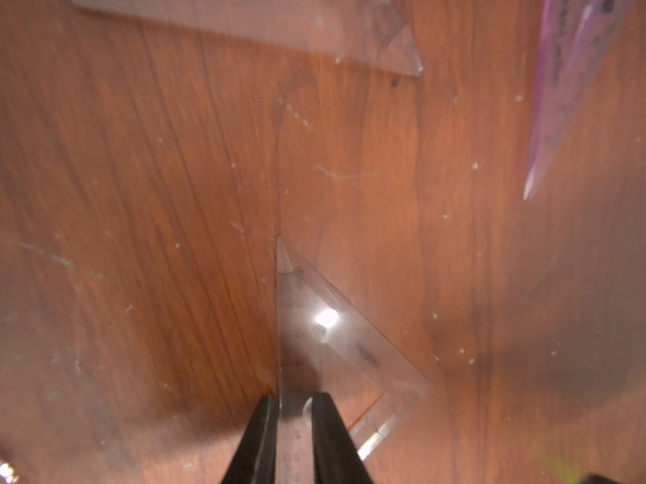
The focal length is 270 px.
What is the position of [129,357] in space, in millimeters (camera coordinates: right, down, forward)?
(-58, 32, 75)

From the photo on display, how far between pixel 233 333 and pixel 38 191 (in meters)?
0.06

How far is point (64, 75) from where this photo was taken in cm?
5.6

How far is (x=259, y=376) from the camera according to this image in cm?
8.9

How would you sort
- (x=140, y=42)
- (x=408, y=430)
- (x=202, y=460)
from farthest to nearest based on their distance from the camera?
(x=408, y=430)
(x=202, y=460)
(x=140, y=42)

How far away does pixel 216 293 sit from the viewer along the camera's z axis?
0.256 ft

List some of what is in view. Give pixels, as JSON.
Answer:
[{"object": "clear triangular set square", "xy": [334, 335]}]

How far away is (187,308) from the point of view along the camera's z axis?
0.252 feet

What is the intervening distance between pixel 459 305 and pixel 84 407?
0.422 feet

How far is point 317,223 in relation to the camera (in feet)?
0.27

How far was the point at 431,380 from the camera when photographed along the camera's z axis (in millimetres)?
112

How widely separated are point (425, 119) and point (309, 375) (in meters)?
0.09

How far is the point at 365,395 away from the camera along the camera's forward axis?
104 millimetres

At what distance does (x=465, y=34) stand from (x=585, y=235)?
0.09 meters

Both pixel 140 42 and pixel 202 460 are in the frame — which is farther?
pixel 202 460

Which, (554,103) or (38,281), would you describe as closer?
(38,281)

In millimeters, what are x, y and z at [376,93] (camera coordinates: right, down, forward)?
(14, -39, 78)

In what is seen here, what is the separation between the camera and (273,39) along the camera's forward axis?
67 millimetres
